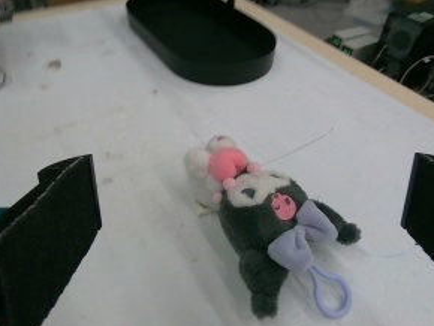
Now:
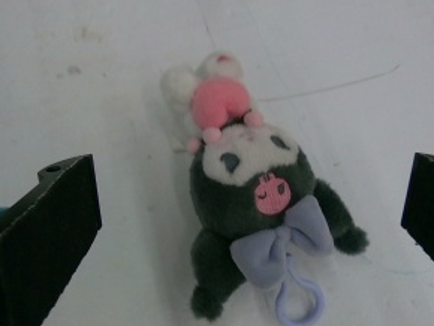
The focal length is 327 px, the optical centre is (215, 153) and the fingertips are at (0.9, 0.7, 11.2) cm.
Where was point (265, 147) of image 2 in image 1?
[268, 179]
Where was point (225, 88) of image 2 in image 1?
[229, 152]
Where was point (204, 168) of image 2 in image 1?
[232, 202]
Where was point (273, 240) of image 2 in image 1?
[294, 235]
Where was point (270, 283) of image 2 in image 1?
[304, 263]
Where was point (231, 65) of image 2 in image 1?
[227, 140]
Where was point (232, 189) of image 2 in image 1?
[257, 207]
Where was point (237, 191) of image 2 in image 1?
[260, 207]
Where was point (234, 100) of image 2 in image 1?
[238, 158]
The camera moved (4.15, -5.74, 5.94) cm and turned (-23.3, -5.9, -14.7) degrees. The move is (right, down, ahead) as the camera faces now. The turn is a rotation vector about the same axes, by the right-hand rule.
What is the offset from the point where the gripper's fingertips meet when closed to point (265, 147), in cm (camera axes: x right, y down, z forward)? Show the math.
Same point in image 1: (268, 179)
Lens distortion: small
Without the rotation = (268, 179) rotated by (23.3, 5.9, 14.7) degrees = (315, 61)
Shift in y = 61 - 147 = -86 px
Pixels from centre = 61 - 153 = -92 px
Depth = (focal length * move down - pixels from centre * move ahead) / shift = (327 * (-5.74) - (-92) * 5.94) / (-86) = (-1876.98 - (-546.48)) / (-86) = -1330.5 / (-86) = 15.5 cm
Right of the camera = (x - centre x) * depth / focal length = (265 - 215) * 15.5 / 327 = 2.4 cm
Down from the camera = (y - centre y) * depth / focal length = (147 - 153) * 15.5 / 327 = -0.3 cm
From the fingertips = (right, down, depth) - fingertips = (2.4, -0.3, 15.5) - (0.9, 0.7, 11.2) = (1.5, -1.0, 4.3) cm
If I closed now, would that point be between the fingertips? no
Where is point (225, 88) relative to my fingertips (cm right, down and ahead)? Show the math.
Same point in image 1: (229, 152)
Lens distortion: small
Without the rotation = (229, 152) rotated by (23.3, 5.9, 14.7) degrees = (284, 21)
Shift in y = 21 - 88 = -67 px
Pixels from centre = 21 - 153 = -132 px
Depth = (focal length * move down - pixels from centre * move ahead) / shift = (327 * (-5.74) - (-132) * 5.94) / (-67) = (-1876.98 - (-784.08)) / (-67) = -1092.9 / (-67) = 16.3 cm
Right of the camera = (x - centre x) * depth / focal length = (225 - 215) * 16.3 / 327 = 0.5 cm
Down from the camera = (y - centre y) * depth / focal length = (88 - 153) * 16.3 / 327 = -3.2 cm
From the fingertips = (right, down, depth) - fingertips = (0.5, -3.2, 16.3) - (0.9, 0.7, 11.2) = (-0.4, -3.9, 5.1) cm
If I closed now, would that point be between the fingertips? no
